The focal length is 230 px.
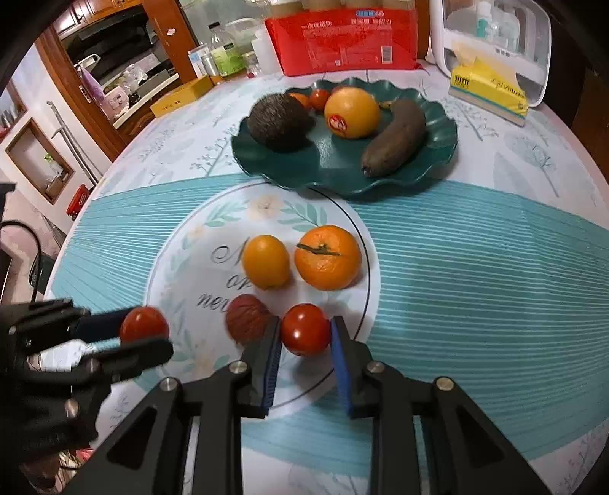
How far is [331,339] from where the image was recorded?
0.11 metres

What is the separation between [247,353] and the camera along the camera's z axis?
8.9 cm

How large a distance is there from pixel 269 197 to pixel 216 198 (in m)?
0.06

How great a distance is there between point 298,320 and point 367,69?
0.49m

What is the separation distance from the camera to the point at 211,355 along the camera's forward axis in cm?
14.4

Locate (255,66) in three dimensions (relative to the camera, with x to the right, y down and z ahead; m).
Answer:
(-0.129, -0.502, 0.431)

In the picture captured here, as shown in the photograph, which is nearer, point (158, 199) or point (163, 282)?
point (163, 282)

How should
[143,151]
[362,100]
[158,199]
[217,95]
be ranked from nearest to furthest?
[362,100] → [158,199] → [143,151] → [217,95]

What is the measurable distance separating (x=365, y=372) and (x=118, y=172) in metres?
0.58

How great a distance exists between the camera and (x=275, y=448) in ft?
0.35

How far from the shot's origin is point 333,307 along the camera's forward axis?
14.4 cm

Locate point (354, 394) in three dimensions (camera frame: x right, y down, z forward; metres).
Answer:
(0.017, 0.045, 0.069)

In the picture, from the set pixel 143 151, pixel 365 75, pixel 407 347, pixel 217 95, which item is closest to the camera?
pixel 407 347

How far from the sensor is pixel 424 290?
0.443 feet

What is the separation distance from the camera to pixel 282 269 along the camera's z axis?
0.14m

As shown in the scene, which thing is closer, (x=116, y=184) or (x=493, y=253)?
(x=493, y=253)

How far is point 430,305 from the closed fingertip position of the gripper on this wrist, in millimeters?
78

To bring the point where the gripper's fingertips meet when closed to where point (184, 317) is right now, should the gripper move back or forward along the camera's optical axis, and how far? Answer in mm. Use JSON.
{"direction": "forward", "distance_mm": 33}

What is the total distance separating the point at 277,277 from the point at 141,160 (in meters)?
0.43

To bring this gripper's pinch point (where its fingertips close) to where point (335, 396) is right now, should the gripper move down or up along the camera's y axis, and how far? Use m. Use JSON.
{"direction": "down", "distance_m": 0.041}

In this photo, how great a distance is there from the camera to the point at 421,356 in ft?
0.39

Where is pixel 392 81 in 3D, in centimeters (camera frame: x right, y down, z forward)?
(15.1, -31.4, 29.3)

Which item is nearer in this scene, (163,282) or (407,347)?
(407,347)

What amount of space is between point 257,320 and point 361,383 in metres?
0.07

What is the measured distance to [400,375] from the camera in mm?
71

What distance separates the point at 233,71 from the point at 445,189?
1.994 feet

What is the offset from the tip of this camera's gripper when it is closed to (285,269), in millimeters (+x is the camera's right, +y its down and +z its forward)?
(-14, -32, 15)
